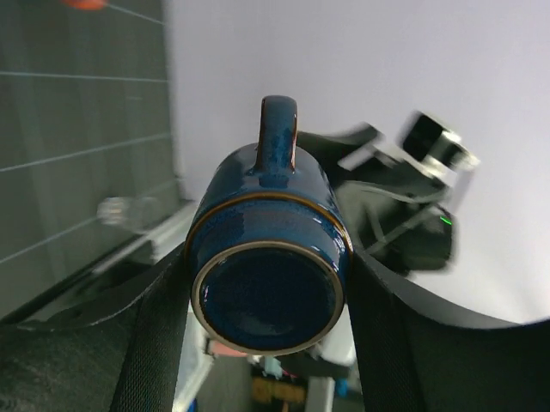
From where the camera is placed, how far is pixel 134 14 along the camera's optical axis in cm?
58.6

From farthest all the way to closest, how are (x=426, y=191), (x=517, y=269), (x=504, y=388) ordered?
(x=517, y=269)
(x=426, y=191)
(x=504, y=388)

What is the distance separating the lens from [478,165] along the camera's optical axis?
685mm

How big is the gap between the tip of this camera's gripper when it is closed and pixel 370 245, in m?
0.171

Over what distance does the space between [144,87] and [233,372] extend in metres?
3.902

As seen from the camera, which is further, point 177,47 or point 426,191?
point 177,47

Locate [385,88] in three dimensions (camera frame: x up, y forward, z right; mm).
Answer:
(242, 680, 222)

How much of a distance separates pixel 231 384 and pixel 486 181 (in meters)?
3.951

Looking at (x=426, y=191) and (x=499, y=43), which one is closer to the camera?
(x=426, y=191)

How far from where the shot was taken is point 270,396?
4.487 meters

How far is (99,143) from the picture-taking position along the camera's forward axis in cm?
54.4

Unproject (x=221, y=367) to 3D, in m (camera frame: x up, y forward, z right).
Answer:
(-1.673, 3.505, -0.571)

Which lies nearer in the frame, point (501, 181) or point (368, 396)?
point (368, 396)

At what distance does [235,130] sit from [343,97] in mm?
257

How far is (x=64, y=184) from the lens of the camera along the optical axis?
48.6 centimetres

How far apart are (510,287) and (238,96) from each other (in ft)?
2.467

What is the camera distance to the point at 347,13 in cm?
65.1

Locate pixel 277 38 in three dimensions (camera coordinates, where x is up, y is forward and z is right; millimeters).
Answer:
(355, 701, 3)

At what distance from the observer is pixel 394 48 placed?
2.136 ft

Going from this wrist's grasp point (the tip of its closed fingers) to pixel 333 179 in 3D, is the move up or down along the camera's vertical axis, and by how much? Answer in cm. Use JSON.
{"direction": "up", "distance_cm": 4.6}

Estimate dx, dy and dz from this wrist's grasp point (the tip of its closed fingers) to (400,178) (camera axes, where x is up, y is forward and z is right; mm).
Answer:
(46, 170, 121)

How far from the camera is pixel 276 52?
2.335ft

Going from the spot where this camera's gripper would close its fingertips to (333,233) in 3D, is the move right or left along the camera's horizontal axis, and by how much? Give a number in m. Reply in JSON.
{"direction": "right", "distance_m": 0.024}

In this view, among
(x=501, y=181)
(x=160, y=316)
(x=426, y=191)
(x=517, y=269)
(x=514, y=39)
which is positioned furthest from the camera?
(x=517, y=269)

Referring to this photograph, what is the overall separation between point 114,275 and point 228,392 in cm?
376.4

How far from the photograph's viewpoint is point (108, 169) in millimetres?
570

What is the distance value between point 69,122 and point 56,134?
30 millimetres
